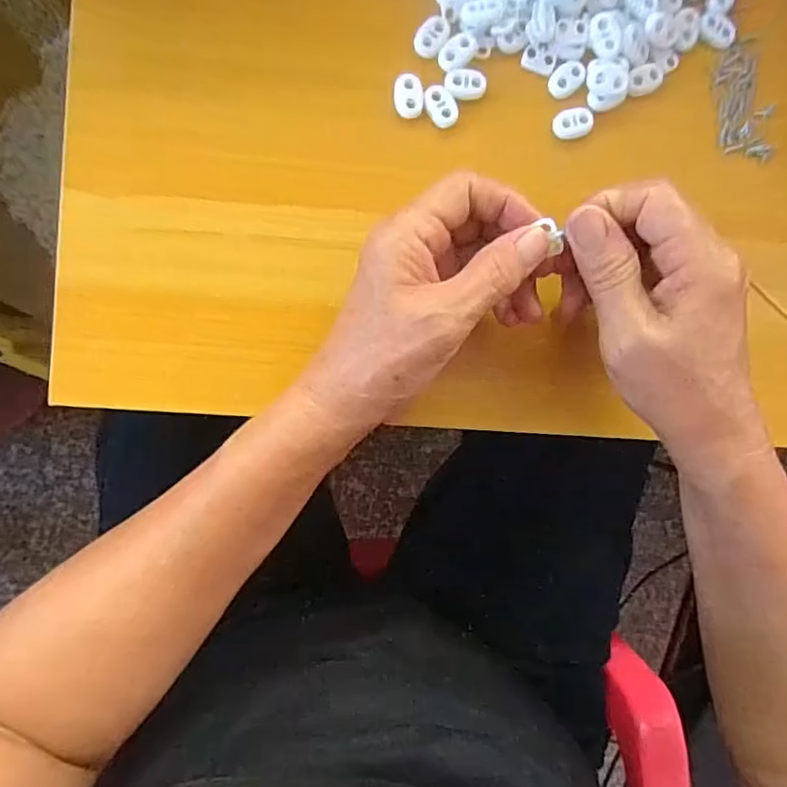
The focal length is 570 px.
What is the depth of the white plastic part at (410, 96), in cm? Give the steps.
Edges: (408, 73), (408, 119)
Physical size ≈ 2.5 cm
Size in pixels = 119 − 73 = 46 px
Distance = focal length × physical size / size in pixels = 570 × 2.5 / 46 = 31.0 cm
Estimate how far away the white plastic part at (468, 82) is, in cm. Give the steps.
Edges: (443, 84), (487, 84)
Physical size ≈ 2.3 cm
Size in pixels = 487 − 443 = 44 px
Distance = focal length × physical size / size in pixels = 570 × 2.3 / 44 = 29.8 cm
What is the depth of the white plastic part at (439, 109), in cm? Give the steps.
Edges: (441, 84), (441, 129)
Physical size ≈ 2.4 cm
Size in pixels = 129 − 84 = 45 px
Distance = focal length × physical size / size in pixels = 570 × 2.4 / 45 = 30.4 cm
